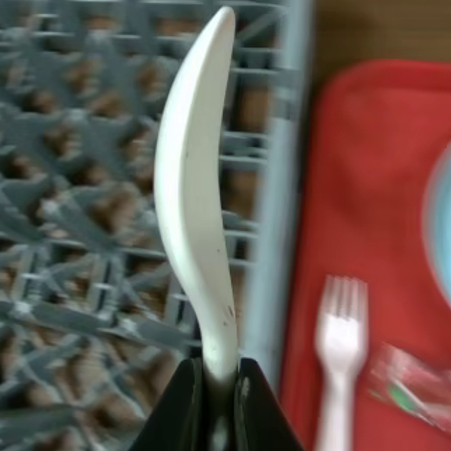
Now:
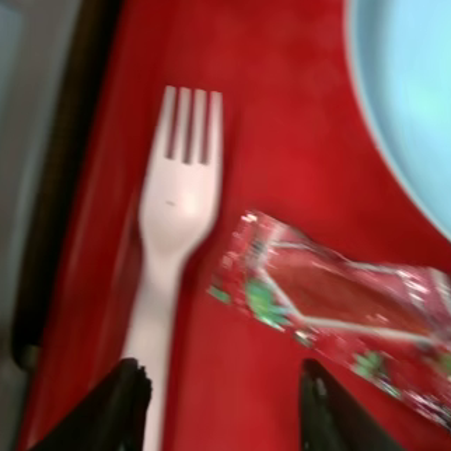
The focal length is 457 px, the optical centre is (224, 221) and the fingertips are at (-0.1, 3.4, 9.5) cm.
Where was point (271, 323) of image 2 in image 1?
[408, 410]
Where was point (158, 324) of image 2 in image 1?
[342, 411]
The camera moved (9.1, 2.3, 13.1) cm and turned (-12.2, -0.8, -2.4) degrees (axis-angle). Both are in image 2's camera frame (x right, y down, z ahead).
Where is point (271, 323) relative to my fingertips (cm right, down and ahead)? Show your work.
In image 1: (408, 410)
Lens distortion: small
Without the rotation = (408, 410) rotated by (12.2, 0.8, 2.4) degrees = (398, 312)
Parallax in x = 398 - 271 = 127 px
Pixels from centre = 398 - 224 = 174 px
Depth = (focal length * move right - pixels from centre * move ahead) / parallax = (457 * 9.1 - 174 * 13.1) / 127 = (4158.7 - 2279.4) / 127 = 1879.3 / 127 = 14.8 cm
Right of the camera = (x - centre x) * depth / focal length = (271 - 224) * 14.8 / 457 = 1.5 cm
Down from the camera = (y - centre y) * depth / focal length = (323 - 221) * 14.8 / 457 = 3.3 cm
From the fingertips = (right, down, depth) - fingertips = (1.5, 3.3, 14.8) - (-0.1, 3.4, 9.5) = (1.6, -0.1, 5.3) cm
Would closing now pinch that exact spot? no
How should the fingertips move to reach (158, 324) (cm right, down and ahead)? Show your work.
In image 1: (342, 411)
Lens distortion: small
Without the rotation = (342, 411) rotated by (12.2, 0.8, 2.4) degrees = (336, 310)
Parallax in x = 336 - 158 = 178 px
Pixels from centre = 336 - 224 = 112 px
Depth = (focal length * move right - pixels from centre * move ahead) / parallax = (457 * 9.1 - 112 * 13.1) / 178 = (4158.7 - 1467.2) / 178 = 2691.5 / 178 = 15.1 cm
Right of the camera = (x - centre x) * depth / focal length = (158 - 224) * 15.1 / 457 = -2.2 cm
Down from the camera = (y - centre y) * depth / focal length = (324 - 221) * 15.1 / 457 = 3.4 cm
From the fingertips = (right, down, depth) - fingertips = (-2.2, 3.4, 15.1) - (-0.1, 3.4, 9.5) = (-2.1, 0.0, 5.6) cm
Would closing now pinch that exact spot? no
